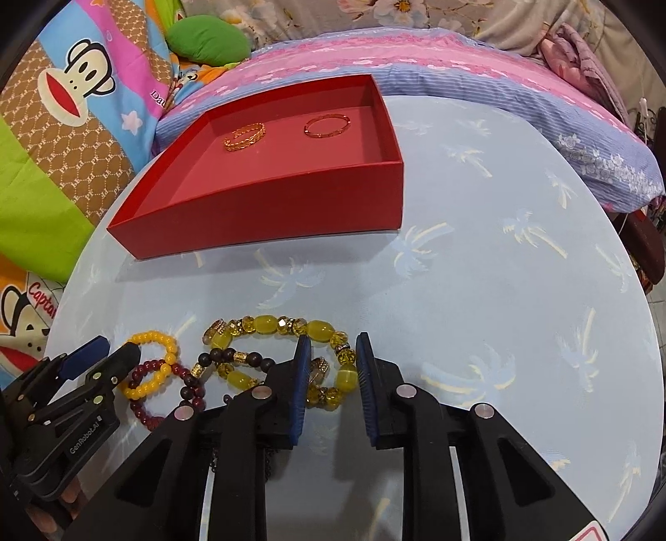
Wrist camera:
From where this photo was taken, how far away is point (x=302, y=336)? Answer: about 114 mm
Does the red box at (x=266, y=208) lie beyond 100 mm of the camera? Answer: yes
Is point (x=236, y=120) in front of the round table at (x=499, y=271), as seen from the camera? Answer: no
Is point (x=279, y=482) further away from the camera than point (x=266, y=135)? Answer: no
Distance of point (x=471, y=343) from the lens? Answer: about 117 mm
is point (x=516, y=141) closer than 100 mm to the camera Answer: no
